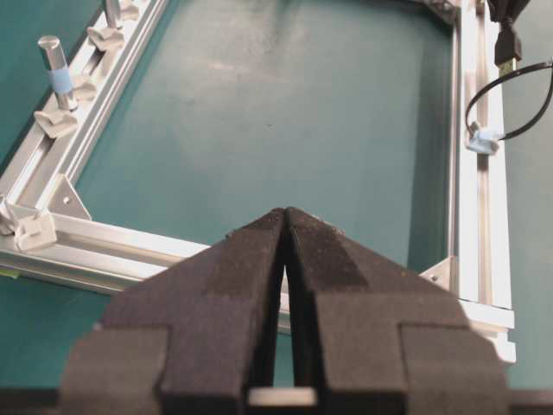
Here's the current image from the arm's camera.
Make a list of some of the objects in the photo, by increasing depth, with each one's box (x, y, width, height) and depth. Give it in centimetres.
beige plastic clip: [15, 211, 42, 41]; 29.8 cm
silver aluminum frame: [0, 0, 516, 362]; 29.8 cm
black cable: [465, 59, 88, 81]; 30.6 cm
metal corner bracket: [421, 256, 37, 34]; 31.1 cm
metal cylinder: [38, 35, 40, 76]; 31.5 cm
metal corner bracket: [47, 175, 45, 45]; 32.1 cm
light blue tape: [48, 66, 25, 27]; 33.0 cm
beige plastic clip: [34, 109, 44, 30]; 34.3 cm
beige plastic clip: [73, 74, 24, 26]; 36.2 cm
beige plastic clip: [86, 27, 38, 25]; 38.9 cm

